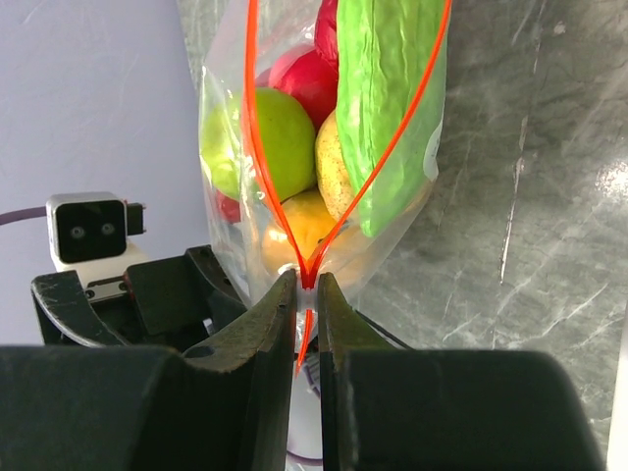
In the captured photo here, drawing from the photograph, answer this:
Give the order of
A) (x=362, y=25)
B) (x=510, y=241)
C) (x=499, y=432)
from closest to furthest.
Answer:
(x=499, y=432)
(x=362, y=25)
(x=510, y=241)

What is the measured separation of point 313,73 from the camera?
219 millimetres

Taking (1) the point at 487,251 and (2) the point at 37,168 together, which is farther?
(2) the point at 37,168

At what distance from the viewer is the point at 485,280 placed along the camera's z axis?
263 mm

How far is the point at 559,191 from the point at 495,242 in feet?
0.176

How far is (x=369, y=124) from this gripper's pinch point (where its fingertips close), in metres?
0.071

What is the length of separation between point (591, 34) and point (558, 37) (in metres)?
0.014

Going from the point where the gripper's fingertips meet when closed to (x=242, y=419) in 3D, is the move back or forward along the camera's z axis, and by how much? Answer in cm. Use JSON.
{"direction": "back", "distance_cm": 9.4}

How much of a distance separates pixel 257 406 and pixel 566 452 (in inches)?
1.39

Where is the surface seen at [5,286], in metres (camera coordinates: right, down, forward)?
(-0.449, 0.075, 0.542)

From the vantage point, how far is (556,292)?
0.735ft

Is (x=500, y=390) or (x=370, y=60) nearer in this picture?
(x=500, y=390)

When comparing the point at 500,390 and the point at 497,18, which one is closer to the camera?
the point at 500,390

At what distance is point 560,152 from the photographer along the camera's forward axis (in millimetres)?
198

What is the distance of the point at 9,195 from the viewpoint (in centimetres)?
51.2

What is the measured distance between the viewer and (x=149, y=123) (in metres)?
0.584

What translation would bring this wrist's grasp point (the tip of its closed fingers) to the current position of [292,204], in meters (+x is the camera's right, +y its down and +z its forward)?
(-0.011, -0.035, 0.077)

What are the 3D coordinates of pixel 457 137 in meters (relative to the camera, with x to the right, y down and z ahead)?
(0.087, -0.061, 0.245)

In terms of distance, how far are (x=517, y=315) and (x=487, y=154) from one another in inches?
4.21

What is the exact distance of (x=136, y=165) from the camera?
592 mm

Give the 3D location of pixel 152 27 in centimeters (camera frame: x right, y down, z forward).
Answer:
(-24.2, -29.5, 54.7)

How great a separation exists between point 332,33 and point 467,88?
8.8cm

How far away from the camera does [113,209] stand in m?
0.257

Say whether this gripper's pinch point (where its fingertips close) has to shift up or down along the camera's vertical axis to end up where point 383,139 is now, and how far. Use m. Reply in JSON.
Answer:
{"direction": "up", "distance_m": 0.059}

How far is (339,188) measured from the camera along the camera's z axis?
0.686ft

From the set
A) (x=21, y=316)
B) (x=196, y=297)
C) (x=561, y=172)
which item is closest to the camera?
(x=561, y=172)

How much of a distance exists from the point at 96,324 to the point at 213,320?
2.97 inches
